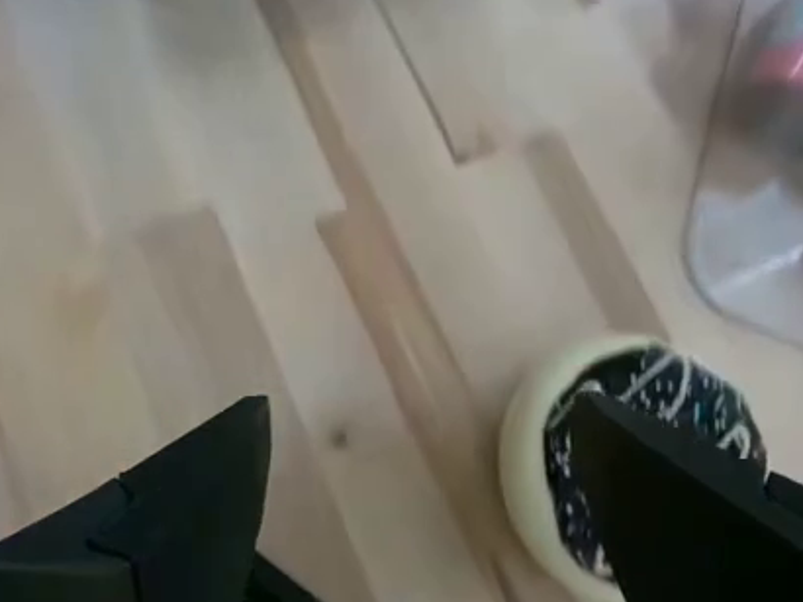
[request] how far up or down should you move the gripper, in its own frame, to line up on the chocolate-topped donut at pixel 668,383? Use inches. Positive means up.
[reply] -1.1
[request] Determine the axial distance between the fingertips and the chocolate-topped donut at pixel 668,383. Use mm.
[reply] 77
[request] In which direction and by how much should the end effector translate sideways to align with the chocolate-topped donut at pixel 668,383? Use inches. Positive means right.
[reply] +3.0
